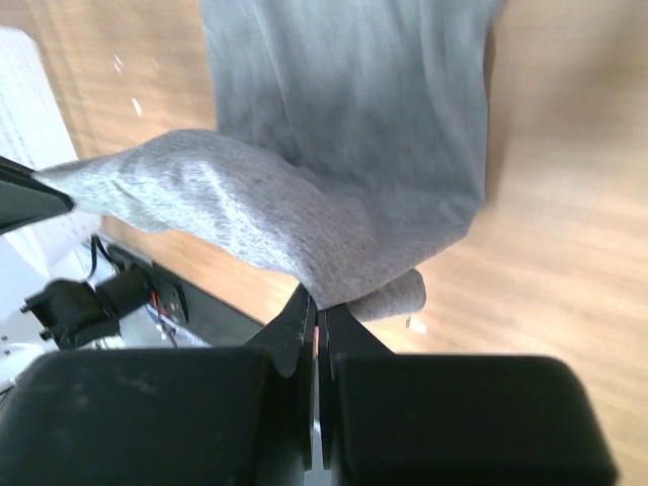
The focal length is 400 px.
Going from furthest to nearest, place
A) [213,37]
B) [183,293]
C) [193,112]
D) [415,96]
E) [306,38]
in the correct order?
[183,293], [193,112], [213,37], [306,38], [415,96]

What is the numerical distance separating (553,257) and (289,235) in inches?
5.89

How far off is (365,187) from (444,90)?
0.073 meters

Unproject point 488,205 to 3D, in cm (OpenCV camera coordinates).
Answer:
(9.0, -2.1, 21.8)

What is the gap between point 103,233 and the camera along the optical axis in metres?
0.653

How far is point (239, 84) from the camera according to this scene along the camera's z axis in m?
0.284

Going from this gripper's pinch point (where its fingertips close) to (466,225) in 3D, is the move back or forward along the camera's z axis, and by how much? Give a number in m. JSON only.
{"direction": "forward", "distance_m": 0.065}

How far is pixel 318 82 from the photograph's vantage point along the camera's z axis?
9.66 inches

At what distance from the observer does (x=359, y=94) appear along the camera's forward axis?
0.232 meters

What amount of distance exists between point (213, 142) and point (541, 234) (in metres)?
0.175

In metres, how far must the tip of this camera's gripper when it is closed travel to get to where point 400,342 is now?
0.187

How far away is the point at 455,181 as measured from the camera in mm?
217

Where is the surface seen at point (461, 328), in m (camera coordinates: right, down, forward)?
(0.093, 0.059, 0.270)

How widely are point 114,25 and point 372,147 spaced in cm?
29.6

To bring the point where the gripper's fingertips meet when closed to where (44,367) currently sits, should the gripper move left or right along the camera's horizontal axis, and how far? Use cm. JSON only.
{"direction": "left", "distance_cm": 2.1}

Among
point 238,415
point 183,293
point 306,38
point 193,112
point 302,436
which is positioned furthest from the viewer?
point 183,293

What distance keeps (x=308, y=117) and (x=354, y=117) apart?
3.4cm

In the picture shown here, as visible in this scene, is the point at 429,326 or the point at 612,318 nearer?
the point at 612,318

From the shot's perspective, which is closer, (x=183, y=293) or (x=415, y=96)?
(x=415, y=96)

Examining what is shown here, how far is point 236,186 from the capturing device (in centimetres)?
16.6

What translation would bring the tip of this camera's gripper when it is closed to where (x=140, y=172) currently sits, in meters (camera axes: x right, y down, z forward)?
(-0.086, -0.052, 0.040)

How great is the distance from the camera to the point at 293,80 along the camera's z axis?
0.253m

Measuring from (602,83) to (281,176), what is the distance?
140mm

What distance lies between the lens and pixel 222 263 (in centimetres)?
44.3

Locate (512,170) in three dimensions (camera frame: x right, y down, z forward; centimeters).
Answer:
(9.6, -3.7, 20.2)

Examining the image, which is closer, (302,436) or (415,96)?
(302,436)

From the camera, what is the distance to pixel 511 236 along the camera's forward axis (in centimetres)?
21.8
